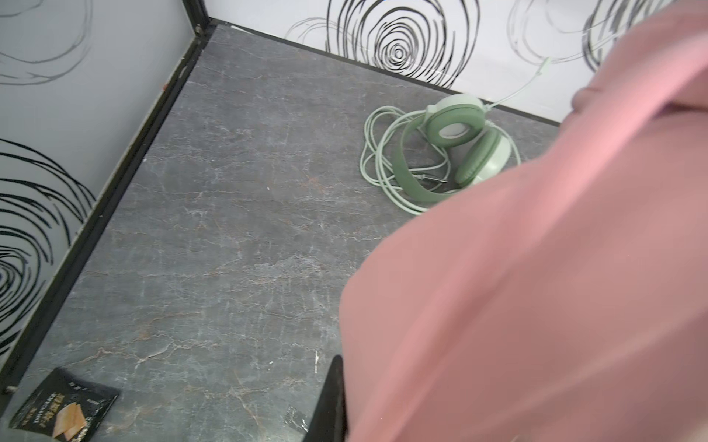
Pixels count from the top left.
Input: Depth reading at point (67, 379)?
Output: Roughly 11.2 inches.
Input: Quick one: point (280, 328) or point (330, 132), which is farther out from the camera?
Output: Point (330, 132).
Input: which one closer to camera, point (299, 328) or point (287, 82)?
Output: Point (299, 328).
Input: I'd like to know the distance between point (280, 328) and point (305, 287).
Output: Roughly 2.4 inches.
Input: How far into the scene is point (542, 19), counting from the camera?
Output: Roughly 18.1 inches.
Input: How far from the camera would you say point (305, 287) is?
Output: Roughly 14.5 inches.
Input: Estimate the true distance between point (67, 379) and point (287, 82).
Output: Roughly 20.5 inches.
